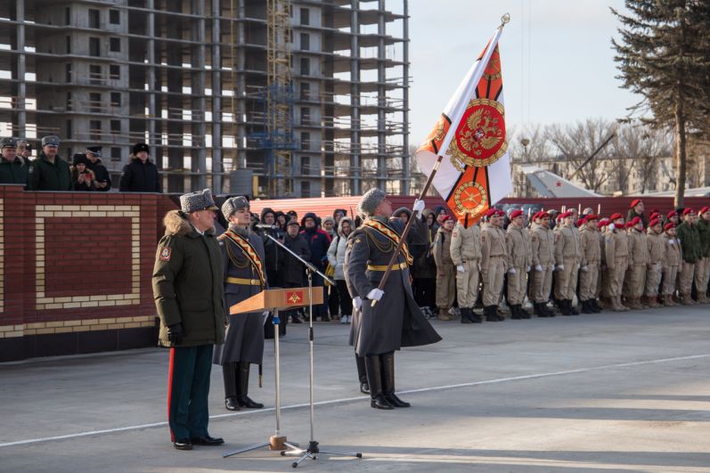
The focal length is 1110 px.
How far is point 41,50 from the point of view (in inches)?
3127

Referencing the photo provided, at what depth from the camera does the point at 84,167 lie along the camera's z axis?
1666 cm

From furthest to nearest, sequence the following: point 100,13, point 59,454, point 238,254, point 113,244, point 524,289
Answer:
point 100,13
point 524,289
point 113,244
point 238,254
point 59,454

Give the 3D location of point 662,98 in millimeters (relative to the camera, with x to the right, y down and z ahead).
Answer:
(13615, -6117, 49250)

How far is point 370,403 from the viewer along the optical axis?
10.8 meters

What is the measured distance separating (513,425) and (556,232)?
1296cm

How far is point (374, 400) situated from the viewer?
34.4ft

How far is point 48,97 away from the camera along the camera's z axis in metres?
79.5

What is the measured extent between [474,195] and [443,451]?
4.64 meters

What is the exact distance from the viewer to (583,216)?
23.7 m

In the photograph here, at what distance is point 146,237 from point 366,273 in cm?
632

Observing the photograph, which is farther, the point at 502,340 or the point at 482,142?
the point at 502,340

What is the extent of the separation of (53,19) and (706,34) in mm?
48021

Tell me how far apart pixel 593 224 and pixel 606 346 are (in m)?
7.23

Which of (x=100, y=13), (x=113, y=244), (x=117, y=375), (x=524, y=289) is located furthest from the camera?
(x=100, y=13)

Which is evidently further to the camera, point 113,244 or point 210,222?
point 113,244

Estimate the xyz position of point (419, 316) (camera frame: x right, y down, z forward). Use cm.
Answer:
(62, 78, 1082)

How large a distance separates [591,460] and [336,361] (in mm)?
6508

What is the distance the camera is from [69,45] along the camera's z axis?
257 ft

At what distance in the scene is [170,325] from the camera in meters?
8.55

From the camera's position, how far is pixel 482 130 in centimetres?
1255

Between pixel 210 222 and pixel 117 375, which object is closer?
pixel 210 222

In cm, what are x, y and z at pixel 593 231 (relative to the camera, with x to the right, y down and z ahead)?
(487, -11, 2267)
